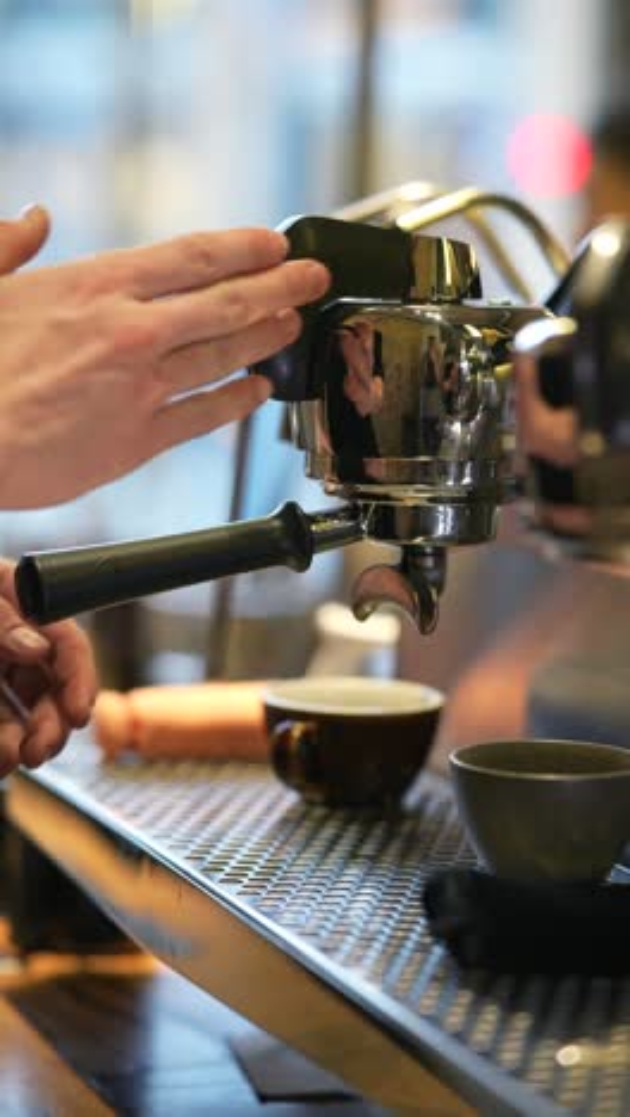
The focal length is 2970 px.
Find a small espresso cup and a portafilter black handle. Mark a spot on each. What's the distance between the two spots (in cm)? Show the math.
Small espresso cup: at (349, 736), depth ≈ 134.2 cm
Portafilter black handle: at (173, 562), depth ≈ 108.7 cm
Gap in the image plane ≈ 10.4 cm
Depth gap = 134.2 − 108.7 = 25.5 cm
Total distance = √(gap in the image plane² + depth gap²) = √(10.4² + 25.5²) = 27.5 cm
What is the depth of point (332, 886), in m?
1.202
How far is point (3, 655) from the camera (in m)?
1.374
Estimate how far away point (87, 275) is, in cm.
112.6
